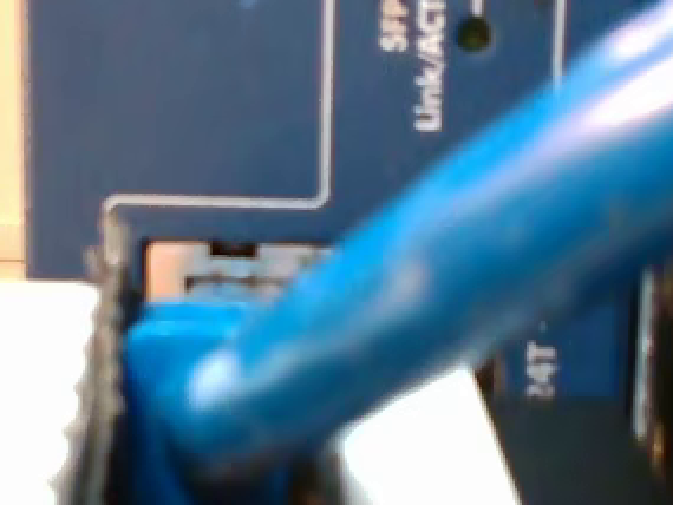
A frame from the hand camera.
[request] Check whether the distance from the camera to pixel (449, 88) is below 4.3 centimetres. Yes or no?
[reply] no
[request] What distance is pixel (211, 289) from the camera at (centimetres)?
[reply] 11 centimetres
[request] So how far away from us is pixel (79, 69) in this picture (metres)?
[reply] 0.11 metres
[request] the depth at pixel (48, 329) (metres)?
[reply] 0.10 metres
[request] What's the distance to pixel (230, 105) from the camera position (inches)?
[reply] 4 inches
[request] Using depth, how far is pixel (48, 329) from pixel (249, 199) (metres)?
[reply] 0.02 metres
